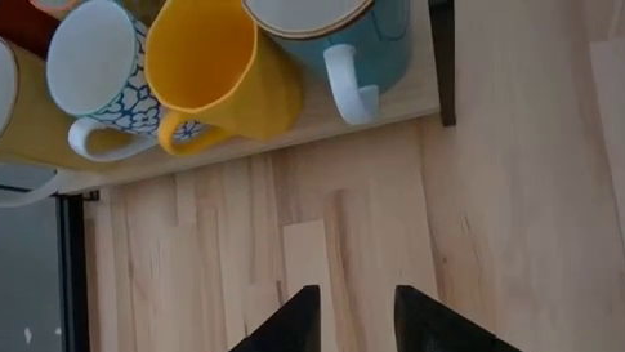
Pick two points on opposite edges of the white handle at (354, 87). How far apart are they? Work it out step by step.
Real size: about 4.5 cm
Edge pixels: (342, 44), (364, 122)
Size in the image = sqrt((364 - 342)^2 + (122 - 44)^2) = 81 px
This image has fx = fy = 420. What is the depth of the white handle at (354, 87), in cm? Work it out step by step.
Depth = focal length * real size / size in the image = 420 * 4.5 / 81 = 23.3 cm
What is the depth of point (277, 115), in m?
0.312
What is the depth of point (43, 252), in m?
0.490
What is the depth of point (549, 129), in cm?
32.9
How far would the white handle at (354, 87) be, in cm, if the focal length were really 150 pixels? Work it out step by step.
Depth = focal length * real size / size in the image = 150 * 4.5 / 81 = 8.3 cm
